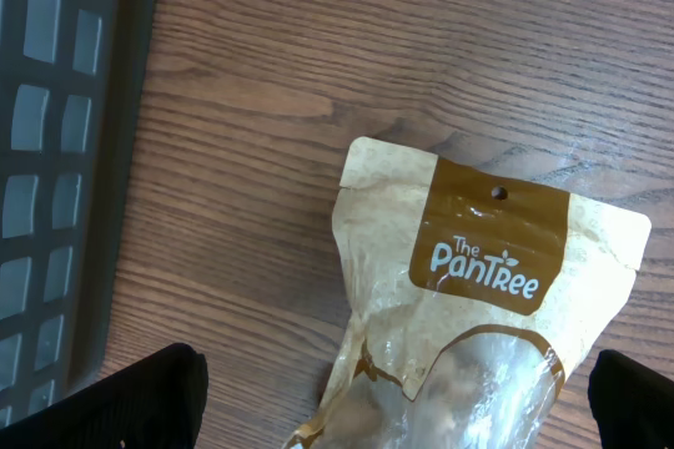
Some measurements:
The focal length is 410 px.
The packet near column 489, row 260 is located 10 cm from the end effector's fingertips.
